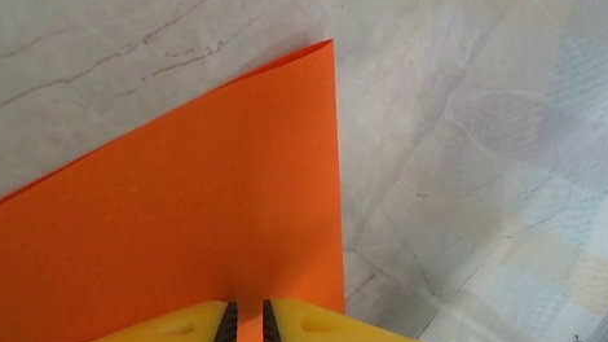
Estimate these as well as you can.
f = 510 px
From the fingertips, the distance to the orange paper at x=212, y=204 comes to 0.029 m.
